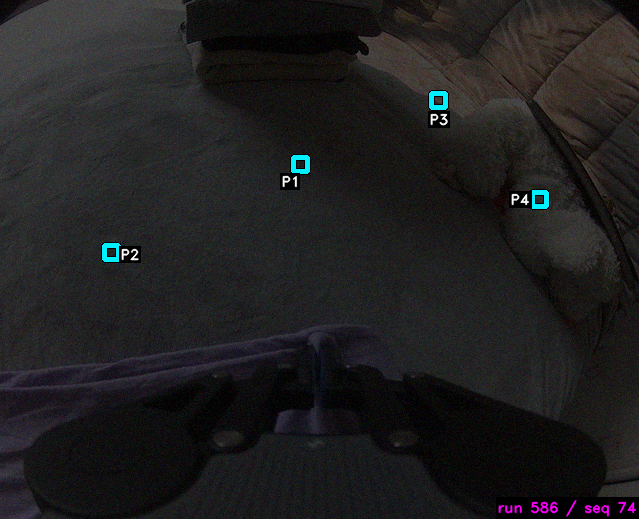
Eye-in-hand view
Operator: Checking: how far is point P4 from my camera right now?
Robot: 25.4 centimeters.
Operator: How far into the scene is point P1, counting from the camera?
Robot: 22.8 centimeters.
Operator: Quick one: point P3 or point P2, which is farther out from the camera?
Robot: Point P3.
